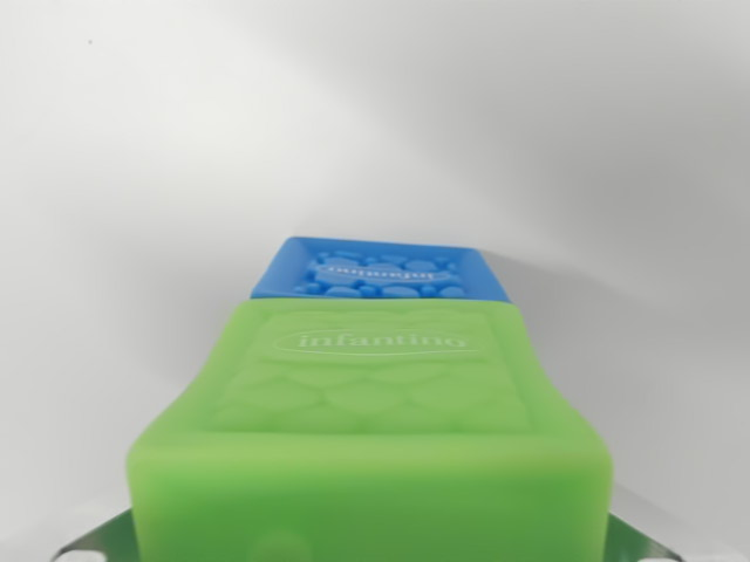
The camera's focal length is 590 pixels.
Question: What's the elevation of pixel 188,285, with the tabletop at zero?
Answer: It's 0.0 cm up.

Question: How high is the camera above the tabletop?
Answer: It's 16.2 cm up.

